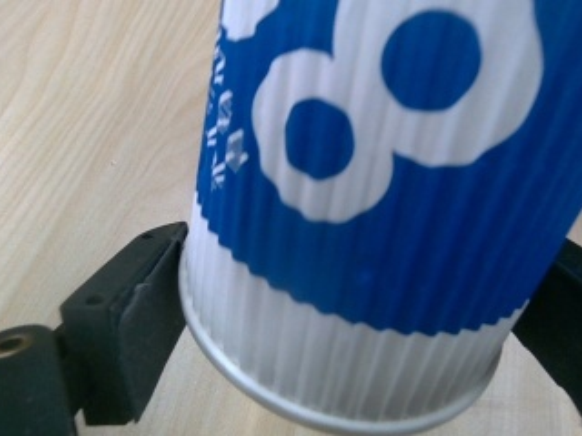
**Say the depth of point (62, 177). Reply in plain English.**
Looks like 21.7 centimeters.

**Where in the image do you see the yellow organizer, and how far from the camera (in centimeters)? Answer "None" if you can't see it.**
None

**Could you check if point (395, 260) is closer to the camera than 6.4 centimeters? Write 1 for yes and 0 for no.**
1

**depth check: point (15, 217) beyond the cup near (375, 208)? Write 1 for yes and 0 for no. Answer "None" if you can't see it.**
1

